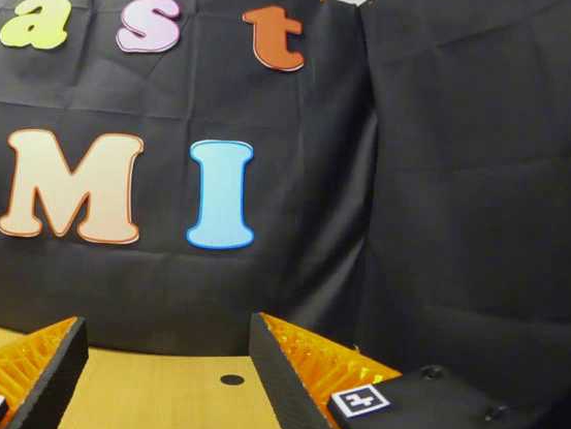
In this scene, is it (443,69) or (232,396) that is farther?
(443,69)

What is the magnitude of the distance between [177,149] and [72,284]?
19.28 inches

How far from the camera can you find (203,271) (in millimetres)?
814

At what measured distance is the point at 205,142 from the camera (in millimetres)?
843

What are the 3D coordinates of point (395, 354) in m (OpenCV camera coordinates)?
(0.352, 0.449, 0.842)

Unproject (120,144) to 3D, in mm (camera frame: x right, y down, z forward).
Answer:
(-415, -201, 742)

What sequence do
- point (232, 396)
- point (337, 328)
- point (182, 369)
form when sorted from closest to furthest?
point (232, 396) → point (182, 369) → point (337, 328)

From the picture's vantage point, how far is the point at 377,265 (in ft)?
3.264

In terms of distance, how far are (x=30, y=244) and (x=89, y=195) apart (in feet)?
0.713

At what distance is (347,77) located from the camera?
104.4 cm

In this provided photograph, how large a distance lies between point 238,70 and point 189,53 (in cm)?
16.0

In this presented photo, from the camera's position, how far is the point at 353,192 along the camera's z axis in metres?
1.027

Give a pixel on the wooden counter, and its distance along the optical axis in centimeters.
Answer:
[171, 424], 49.3 centimeters

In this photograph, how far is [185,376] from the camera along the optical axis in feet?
2.266

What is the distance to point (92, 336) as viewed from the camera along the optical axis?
0.703m

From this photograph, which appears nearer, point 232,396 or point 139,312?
point 232,396

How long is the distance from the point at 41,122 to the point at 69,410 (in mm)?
802

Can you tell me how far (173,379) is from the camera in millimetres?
666
